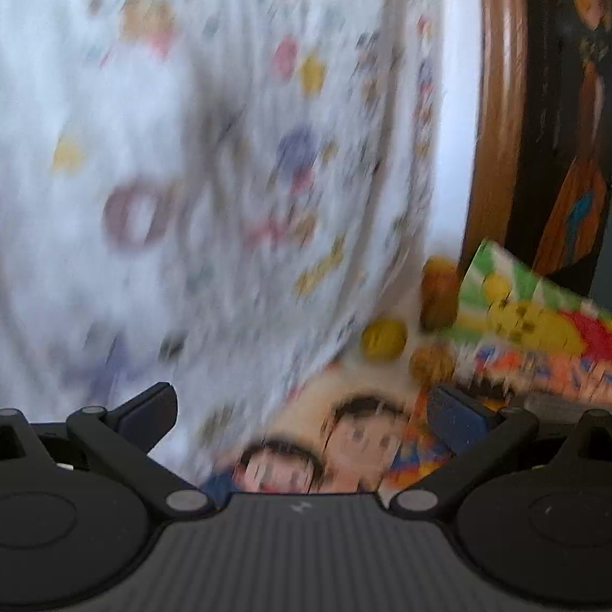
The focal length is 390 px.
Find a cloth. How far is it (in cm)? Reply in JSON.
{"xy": [153, 149], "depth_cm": 16.1}
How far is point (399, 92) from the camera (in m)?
0.397
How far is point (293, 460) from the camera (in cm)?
33.8
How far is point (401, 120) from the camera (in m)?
0.408
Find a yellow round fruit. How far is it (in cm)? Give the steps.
Pixel: (382, 340)
Edges: (361, 339), (406, 339)
Apparent size = 406 - 361 = 45 px
Real size ~ 5.6 cm
Distance = focal length * real size / apparent size = 390 * 5.6 / 45 = 48.5 cm
